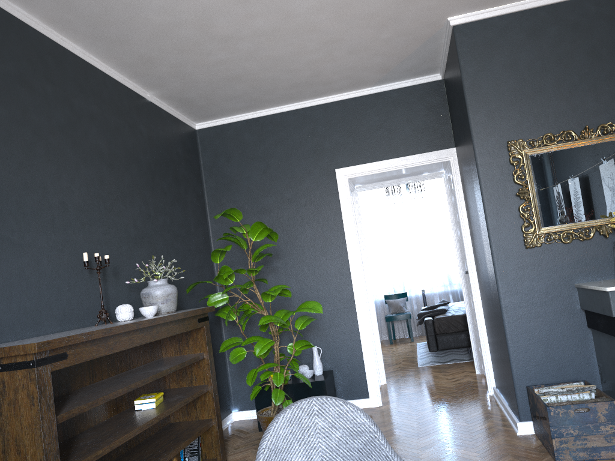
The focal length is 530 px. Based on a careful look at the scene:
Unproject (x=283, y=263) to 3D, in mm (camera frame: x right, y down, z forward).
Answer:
(-233, 244, 5231)

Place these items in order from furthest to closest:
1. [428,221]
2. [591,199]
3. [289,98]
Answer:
1. [428,221]
2. [289,98]
3. [591,199]

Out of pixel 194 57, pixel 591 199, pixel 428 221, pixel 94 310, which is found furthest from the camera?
pixel 428 221

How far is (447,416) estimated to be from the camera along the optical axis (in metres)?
4.34

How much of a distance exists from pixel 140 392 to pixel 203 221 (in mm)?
2101

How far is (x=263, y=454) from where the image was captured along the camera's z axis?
188 centimetres

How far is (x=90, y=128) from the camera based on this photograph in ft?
11.7

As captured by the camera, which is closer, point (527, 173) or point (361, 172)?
point (527, 173)

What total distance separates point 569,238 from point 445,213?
575cm

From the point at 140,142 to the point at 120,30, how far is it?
39.7 inches

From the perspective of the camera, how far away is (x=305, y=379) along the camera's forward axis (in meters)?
4.05

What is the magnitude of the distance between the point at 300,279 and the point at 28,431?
3.28 meters

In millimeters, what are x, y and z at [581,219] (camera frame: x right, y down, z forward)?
(1878, -135, 3657)

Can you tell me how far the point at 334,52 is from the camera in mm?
4198

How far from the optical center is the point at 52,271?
9.67ft

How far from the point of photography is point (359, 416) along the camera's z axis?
196cm

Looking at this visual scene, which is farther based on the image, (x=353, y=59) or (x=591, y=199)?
(x=353, y=59)

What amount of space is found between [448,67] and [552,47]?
91 cm

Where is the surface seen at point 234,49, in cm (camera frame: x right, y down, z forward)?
(-53, -139, 389)

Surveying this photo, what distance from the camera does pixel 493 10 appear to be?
3827 millimetres

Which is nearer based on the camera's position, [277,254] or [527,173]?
[527,173]

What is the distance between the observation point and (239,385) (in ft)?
17.2

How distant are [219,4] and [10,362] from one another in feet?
7.63
